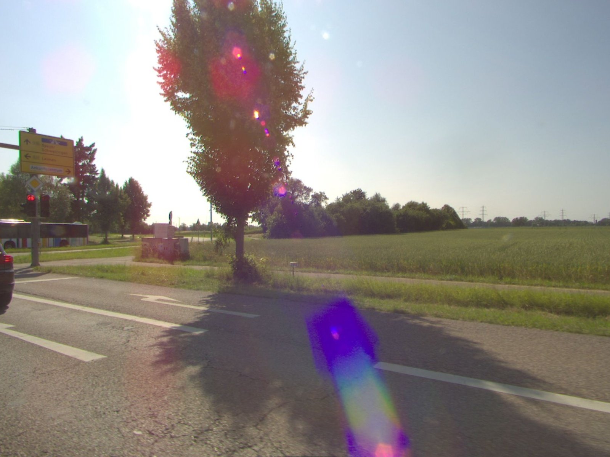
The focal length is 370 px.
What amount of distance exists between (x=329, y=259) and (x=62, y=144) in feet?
51.0

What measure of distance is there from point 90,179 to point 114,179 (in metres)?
4.38

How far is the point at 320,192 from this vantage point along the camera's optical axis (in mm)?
54961

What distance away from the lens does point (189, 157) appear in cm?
1280

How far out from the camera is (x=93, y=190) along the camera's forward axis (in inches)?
2513

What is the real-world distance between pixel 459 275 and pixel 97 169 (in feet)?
240

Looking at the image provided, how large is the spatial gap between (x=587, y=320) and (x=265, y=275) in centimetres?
862

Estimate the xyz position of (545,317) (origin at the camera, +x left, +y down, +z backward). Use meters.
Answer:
(-5.06, 1.79, -7.88)

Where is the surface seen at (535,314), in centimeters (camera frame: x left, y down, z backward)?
(-491, 176, -797)

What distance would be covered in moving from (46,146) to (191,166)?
11817mm

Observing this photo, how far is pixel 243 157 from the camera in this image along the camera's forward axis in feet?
37.9

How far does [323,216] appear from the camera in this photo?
58323 mm

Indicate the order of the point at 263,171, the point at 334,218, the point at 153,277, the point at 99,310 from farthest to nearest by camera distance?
the point at 334,218
the point at 153,277
the point at 263,171
the point at 99,310

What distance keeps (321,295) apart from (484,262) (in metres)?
7.84

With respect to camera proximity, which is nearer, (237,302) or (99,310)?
(99,310)

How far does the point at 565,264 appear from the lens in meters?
12.9

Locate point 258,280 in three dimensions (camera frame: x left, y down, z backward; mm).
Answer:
(1564, 1694, -12587)

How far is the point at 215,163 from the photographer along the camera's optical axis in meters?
11.9

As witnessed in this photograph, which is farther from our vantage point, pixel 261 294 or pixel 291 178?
pixel 291 178

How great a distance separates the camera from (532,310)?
27.7 feet

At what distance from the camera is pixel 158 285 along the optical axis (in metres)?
11.6

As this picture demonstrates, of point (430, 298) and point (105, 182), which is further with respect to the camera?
point (105, 182)

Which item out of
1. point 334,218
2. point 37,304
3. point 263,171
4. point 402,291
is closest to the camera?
point 37,304
